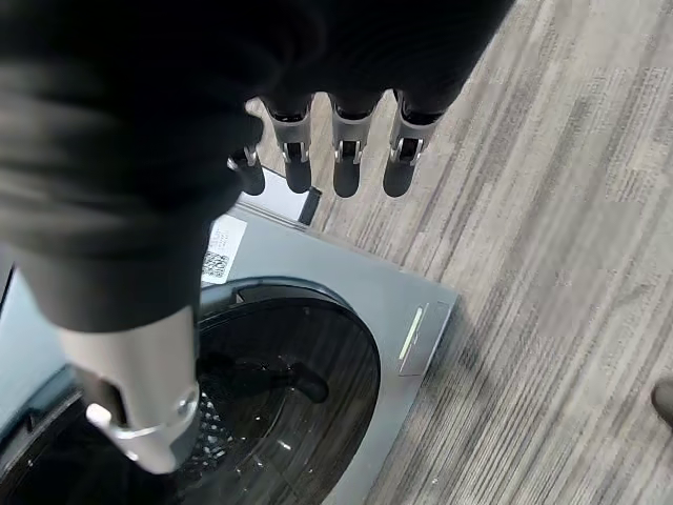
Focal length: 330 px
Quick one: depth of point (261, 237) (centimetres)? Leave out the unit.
30.9

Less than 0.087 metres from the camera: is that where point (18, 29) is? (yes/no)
Yes.

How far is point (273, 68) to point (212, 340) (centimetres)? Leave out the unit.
26.3

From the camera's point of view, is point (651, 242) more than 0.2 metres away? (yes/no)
Yes.

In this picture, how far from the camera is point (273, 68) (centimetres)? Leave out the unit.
6.0

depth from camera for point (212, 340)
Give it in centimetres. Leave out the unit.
28.9

